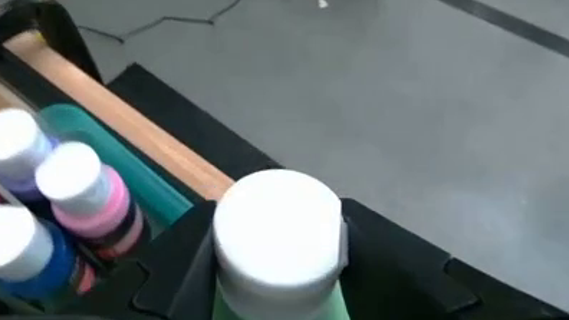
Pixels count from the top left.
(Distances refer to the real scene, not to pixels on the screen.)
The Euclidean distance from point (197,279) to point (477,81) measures 1.48 m.
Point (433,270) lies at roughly 0.07 m from the camera.
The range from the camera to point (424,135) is 1.32 m.
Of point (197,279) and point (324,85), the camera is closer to point (197,279).
